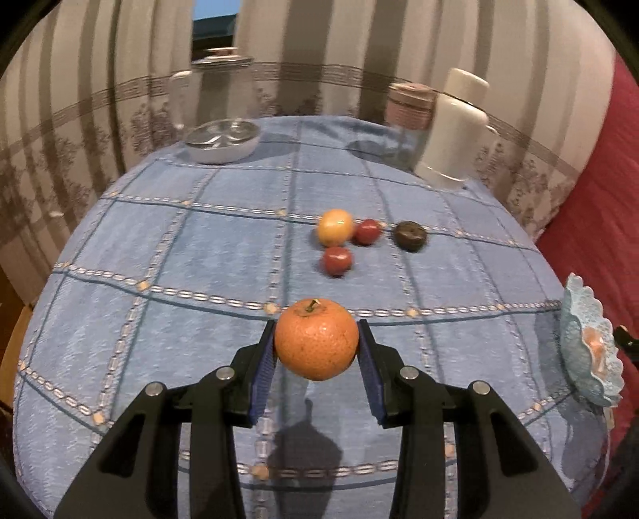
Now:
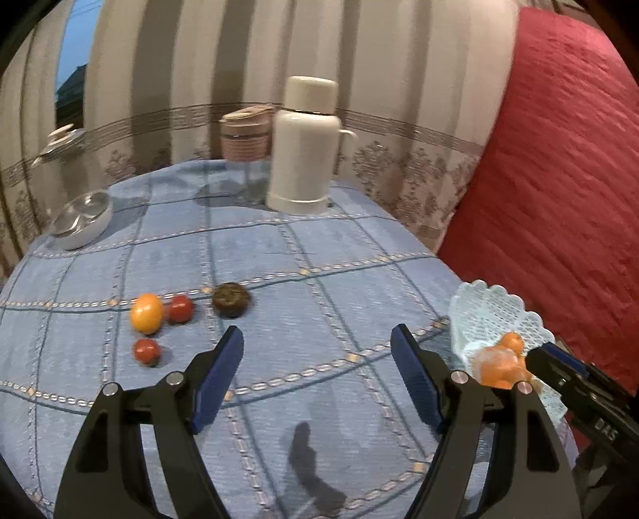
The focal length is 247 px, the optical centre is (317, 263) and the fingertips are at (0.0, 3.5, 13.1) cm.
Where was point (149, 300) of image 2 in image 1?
[342, 216]
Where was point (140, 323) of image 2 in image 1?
[331, 234]
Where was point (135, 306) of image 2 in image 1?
[323, 219]
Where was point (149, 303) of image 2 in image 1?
[342, 218]
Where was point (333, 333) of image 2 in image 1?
[486, 284]
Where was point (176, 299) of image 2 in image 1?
[366, 221]
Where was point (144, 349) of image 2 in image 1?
[345, 257]
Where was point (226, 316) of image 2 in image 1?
[405, 249]
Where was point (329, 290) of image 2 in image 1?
[479, 252]
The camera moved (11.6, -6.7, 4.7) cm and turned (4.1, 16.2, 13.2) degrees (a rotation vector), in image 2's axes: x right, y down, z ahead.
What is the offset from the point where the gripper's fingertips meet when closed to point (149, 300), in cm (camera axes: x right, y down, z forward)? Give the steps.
Match in image 1: (342, 216)
Lens distortion: too large to triangulate
Depth by eye ≈ 20.5 cm
Right of the camera ≈ -16.9 cm
Down from the camera ≈ 3.8 cm
Offset = (right, down, depth) - fingertips = (-16.9, 3.8, 20.5) - (0.0, 3.5, 13.1) = (-16.9, 0.3, 7.4) cm
Between the fingers? no
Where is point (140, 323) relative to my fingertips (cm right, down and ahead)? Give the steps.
Match in image 1: (331, 234)
Lens distortion: too large to triangulate
Depth by eye ≈ 19.1 cm
Right of the camera ≈ -17.3 cm
Down from the camera ≈ 5.9 cm
Offset = (right, down, depth) - fingertips = (-17.3, 5.9, 19.1) - (0.0, 3.5, 13.1) = (-17.3, 2.4, 6.0) cm
Between the fingers? no
